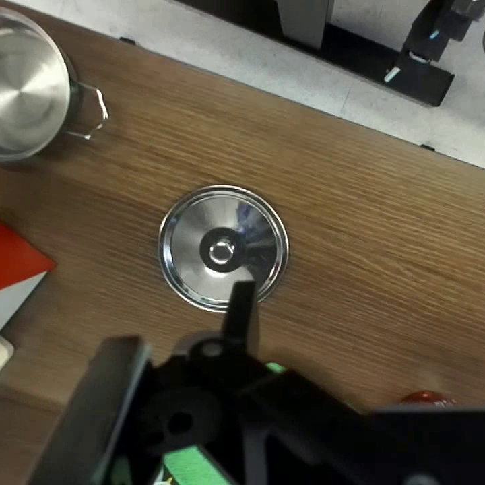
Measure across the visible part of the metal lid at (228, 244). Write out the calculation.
Real size ≈ 10.2 cm
Endpoints: (161, 263), (285, 229)
Size in pixels = √((285 - 161)² + (263 - 229)²) = 129 px
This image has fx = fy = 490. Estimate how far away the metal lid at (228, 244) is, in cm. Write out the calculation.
Depth = focal length · real size / size in pixels = 490 · 10.2 / 129 = 38.7 cm
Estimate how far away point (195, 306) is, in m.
0.405
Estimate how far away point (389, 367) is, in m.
0.415
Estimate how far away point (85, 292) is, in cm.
40.3
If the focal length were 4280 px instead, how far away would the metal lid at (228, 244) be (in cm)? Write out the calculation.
Depth = focal length · real size / size in pixels = 4280 · 10.2 / 129 = 338.4 cm
